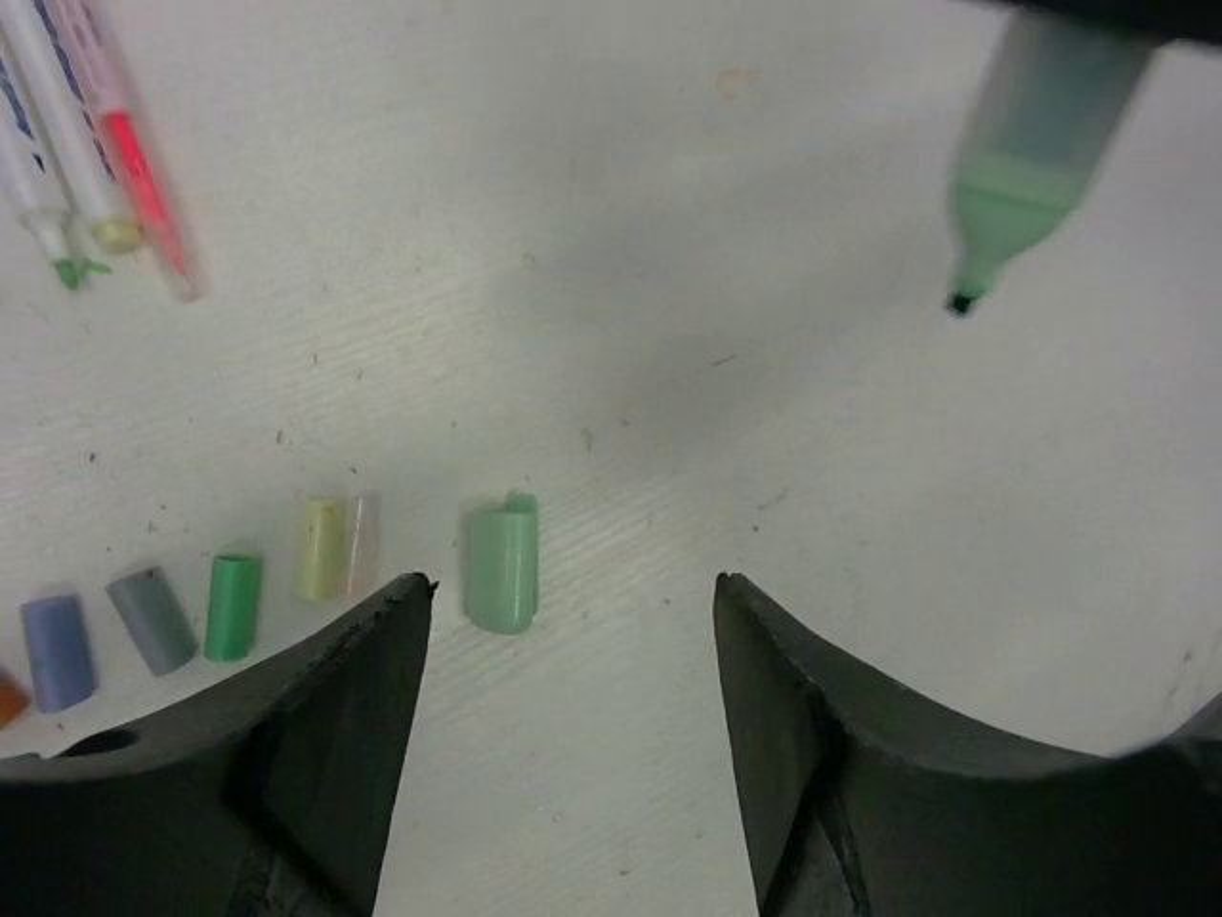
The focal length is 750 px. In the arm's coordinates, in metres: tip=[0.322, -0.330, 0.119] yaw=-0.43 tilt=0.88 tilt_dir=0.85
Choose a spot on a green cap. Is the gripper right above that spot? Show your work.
Green cap: pixel (503, 562)
Spot straight below the gripper: (487, 533)
Error right in the image ≈ 0.005 m
Error up in the image ≈ -0.010 m
Image right, in the arm's axes = (cos(yaw), sin(yaw)) = (cos(-0.43), sin(-0.43)) = (0.909, -0.417)
Image up, in the arm's axes = (-sin(yaw), cos(yaw)) = (0.417, 0.909)
Move = error right * image right + error up * image up = 0.005 * (0.909, -0.417) + (-0.010) * (0.417, 0.909) = (0.000, -0.011) m
Target = tip + move = (0.322, -0.330) + (0.000, -0.011) = (0.322, -0.341) m
Distance to move = sqrt(0.000^2 + (-0.011)^2) = 0.011 m
Lined up (within 0.02 m)? 0.011 < 0.02, so yes
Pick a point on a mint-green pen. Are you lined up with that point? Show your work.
Mint-green pen: pixel (1062, 81)
Spot straight below the gripper: (487, 533)
Error right in the image ≈ 0.062 m
Error up in the image ≈ 0.085 m
Image right, in the arm's axes = (cos(yaw), sin(yaw)) = (cos(-0.43), sin(-0.43)) = (0.909, -0.417)
Image up, in the arm's axes = (-sin(yaw), cos(yaw)) = (0.417, 0.909)
Move = error right * image right + error up * image up = 0.062 * (0.909, -0.417) + 0.085 * (0.417, 0.909) = (0.092, 0.051) m
Target = tip + move = (0.322, -0.330) + (0.092, 0.051) = (0.414, -0.279) m
Distance to move = sqrt(0.092^2 + 0.051^2) = 0.105 m
Lined up (within 0.02 m)? 0.105 >= 0.02, so no
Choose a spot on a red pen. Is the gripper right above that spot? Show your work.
Red pen: pixel (96, 67)
Spot straight below the gripper: (487, 533)
Error right in the image ≈ -0.112 m
Error up in the image ≈ 0.137 m
Image right, in the arm's axes = (cos(yaw), sin(yaw)) = (cos(-0.43), sin(-0.43)) = (0.909, -0.417)
Image up, in the arm's axes = (-sin(yaw), cos(yaw)) = (0.417, 0.909)
Move = error right * image right + error up * image up = -0.112 * (0.909, -0.417) + 0.137 * (0.417, 0.909) = (-0.045, 0.171) m
Target = tip + move = (0.322, -0.330) + (-0.045, 0.171) = (0.277, -0.159) m
Distance to move = sqrt((-0.045)^2 + 0.171^2) = 0.177 m
Lined up (within 0.02 m)? 0.177 >= 0.02, so no
